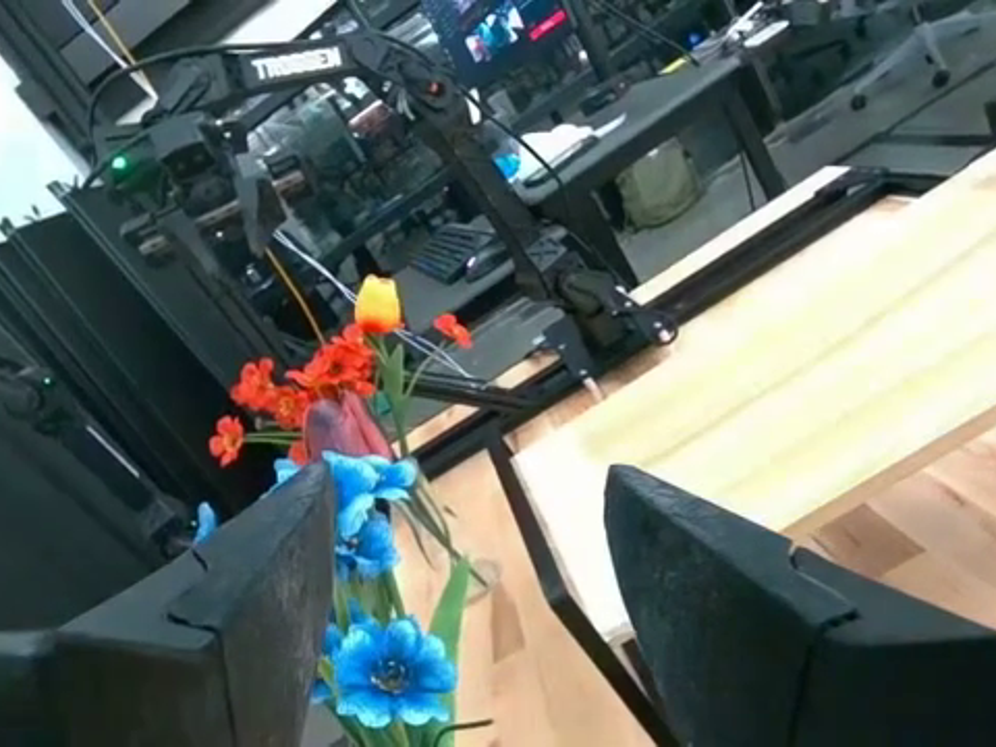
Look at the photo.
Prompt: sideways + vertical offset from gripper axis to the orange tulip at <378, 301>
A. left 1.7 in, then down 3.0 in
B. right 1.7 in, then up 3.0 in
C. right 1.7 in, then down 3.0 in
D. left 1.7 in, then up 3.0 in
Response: A

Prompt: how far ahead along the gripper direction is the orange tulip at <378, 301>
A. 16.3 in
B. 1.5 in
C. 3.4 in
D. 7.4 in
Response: A

